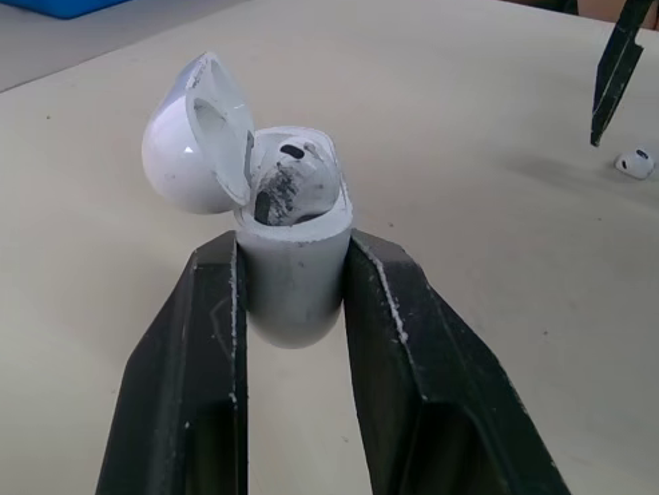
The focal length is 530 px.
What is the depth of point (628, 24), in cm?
23.4
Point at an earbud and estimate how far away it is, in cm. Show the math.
Location: (298, 178)
Opposite edges: (254, 181), (341, 181)
Size in pixels = 341 − 254 = 87 px
True size ≈ 1.4 cm
Depth = focal length × true size ÷ size in pixels = 530 × 1.4 ÷ 87 = 8.5 cm
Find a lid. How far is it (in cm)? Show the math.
Location: (218, 114)
Opposite edges: (195, 61), (250, 191)
Size in pixels = √((250 − 195)² + (191 − 61)²) = 141 px
True size ≈ 2.4 cm
Depth = focal length × true size ÷ size in pixels = 530 × 2.4 ÷ 141 = 9.0 cm
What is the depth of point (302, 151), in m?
0.087
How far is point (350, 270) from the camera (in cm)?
8.9
